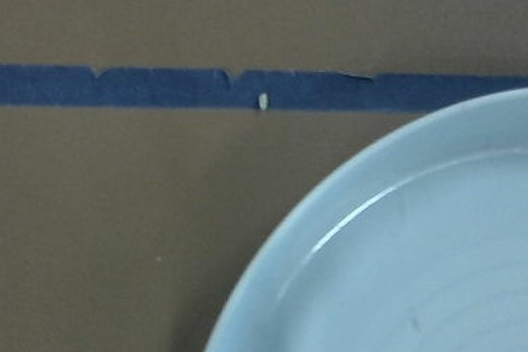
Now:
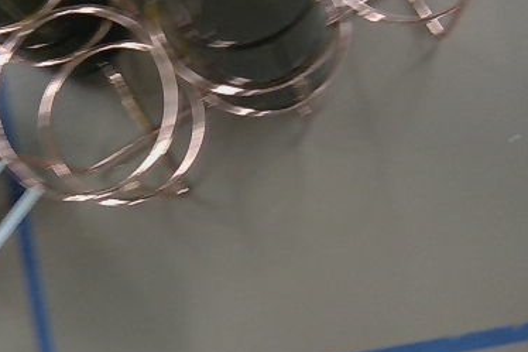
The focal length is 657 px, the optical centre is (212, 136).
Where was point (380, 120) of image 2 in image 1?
out of view
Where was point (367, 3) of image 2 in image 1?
out of view
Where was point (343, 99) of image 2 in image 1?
out of view
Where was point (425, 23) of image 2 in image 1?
out of view
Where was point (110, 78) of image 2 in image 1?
out of view
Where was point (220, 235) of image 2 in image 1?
out of view
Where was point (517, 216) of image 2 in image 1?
out of view
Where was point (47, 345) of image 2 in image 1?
out of view
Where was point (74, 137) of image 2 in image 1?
out of view
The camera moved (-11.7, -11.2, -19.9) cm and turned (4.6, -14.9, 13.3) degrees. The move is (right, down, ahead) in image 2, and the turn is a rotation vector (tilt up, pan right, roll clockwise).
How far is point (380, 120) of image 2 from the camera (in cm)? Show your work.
In image 1: out of view, so can't triangulate
Depth ≈ 38.2 cm
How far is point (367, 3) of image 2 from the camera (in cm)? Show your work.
In image 1: out of view, so can't triangulate
Depth ≈ 39.2 cm
